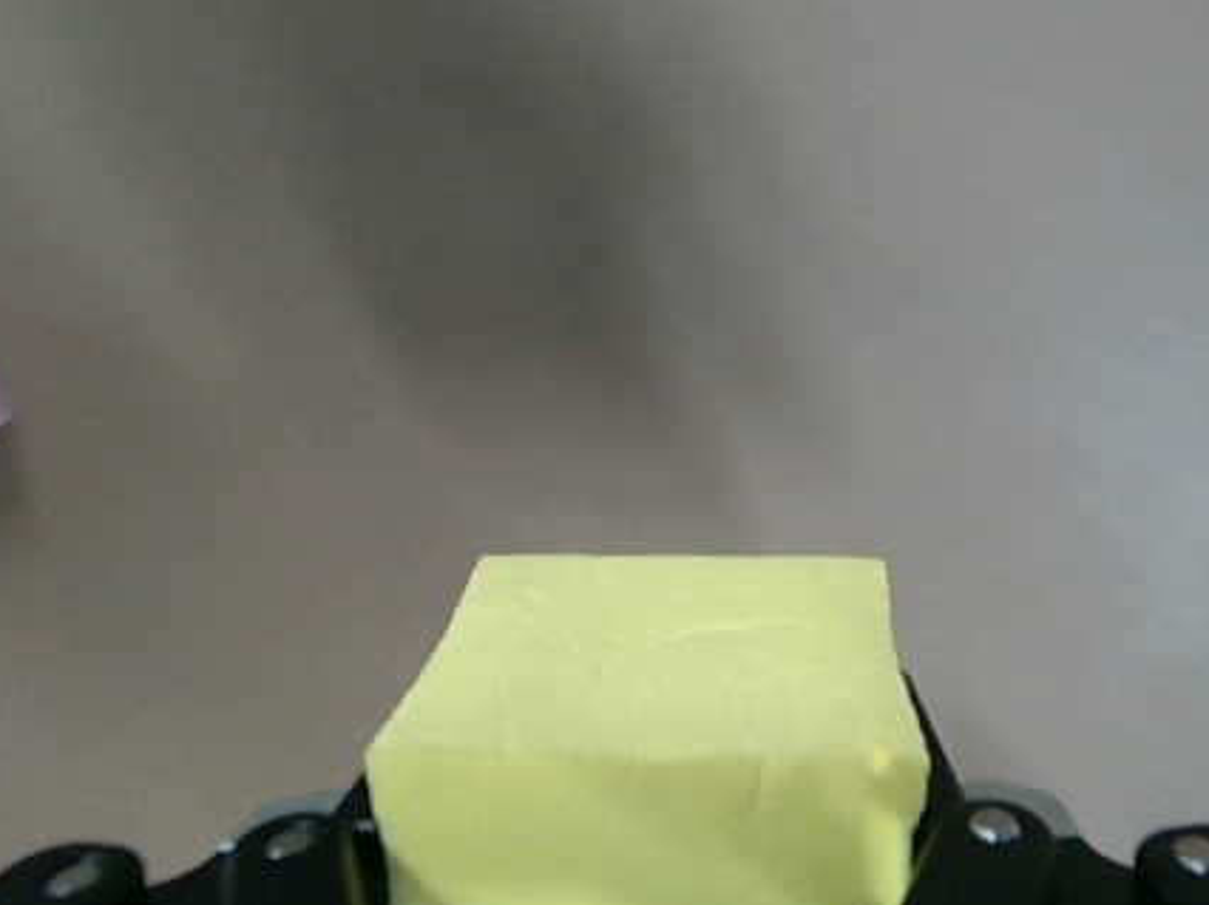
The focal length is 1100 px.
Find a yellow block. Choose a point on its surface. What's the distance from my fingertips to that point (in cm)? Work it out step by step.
Where the fingertips would meet: pixel (672, 716), depth: about 16.4 cm
Yellow block: pixel (645, 773), depth: about 11.2 cm
Forward = object depth - fingertip depth = 11.2 - 16.4 = -5.2 cm
Right of the fingertips: about 0.1 cm
Down from the fingertips: about -1.3 cm
Straight-line distance = sqrt(forward^2 + right^2 + down^2) = sqrt((-5.2)^2 + 0.1^2 + (-1.3)^2) = 5.4 cm
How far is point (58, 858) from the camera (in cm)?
10.5
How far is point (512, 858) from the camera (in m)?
0.11
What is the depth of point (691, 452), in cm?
33.2
